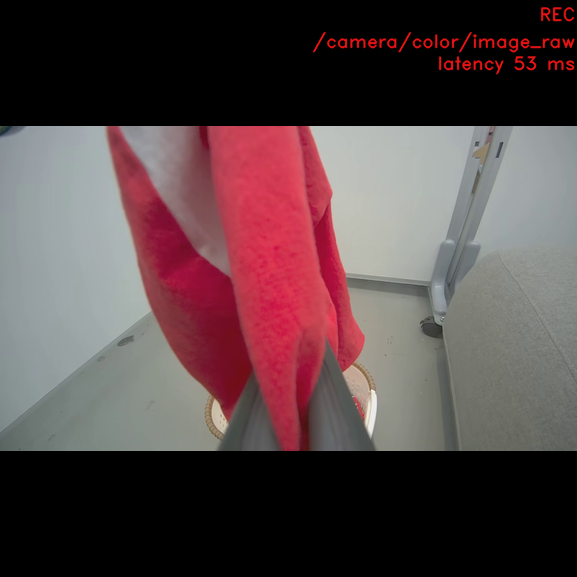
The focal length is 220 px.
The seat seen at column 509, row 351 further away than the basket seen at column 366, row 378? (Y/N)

N.

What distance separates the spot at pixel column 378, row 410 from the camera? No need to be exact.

Roughly 51 cm.

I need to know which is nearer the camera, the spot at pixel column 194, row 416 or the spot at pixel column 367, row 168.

The spot at pixel column 194, row 416.

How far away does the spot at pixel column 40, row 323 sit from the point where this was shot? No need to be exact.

Roughly 54 cm.

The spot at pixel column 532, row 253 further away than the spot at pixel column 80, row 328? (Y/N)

N.

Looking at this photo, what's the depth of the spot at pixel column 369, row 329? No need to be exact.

Roughly 72 cm.

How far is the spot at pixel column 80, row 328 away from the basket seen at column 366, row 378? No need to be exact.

Roughly 78 cm.

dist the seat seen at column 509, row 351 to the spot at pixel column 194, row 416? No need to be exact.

Roughly 65 cm.

